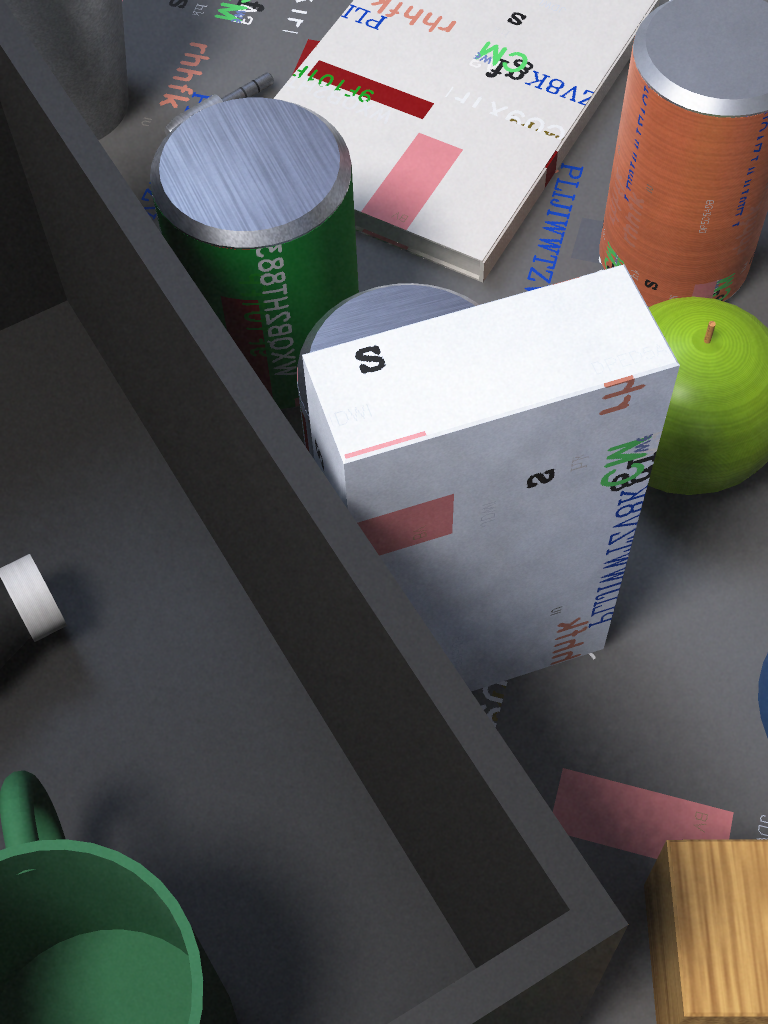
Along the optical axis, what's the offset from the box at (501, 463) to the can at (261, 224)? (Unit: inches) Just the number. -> 4.3
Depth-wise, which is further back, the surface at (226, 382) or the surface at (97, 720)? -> surface at (97, 720)
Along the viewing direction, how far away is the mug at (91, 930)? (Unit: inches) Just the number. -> 18.8
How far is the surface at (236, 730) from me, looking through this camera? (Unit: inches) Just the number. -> 20.4
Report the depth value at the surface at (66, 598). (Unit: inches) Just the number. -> 21.6
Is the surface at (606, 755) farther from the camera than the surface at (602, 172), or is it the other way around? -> surface at (602, 172)
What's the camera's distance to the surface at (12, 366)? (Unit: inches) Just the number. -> 23.8
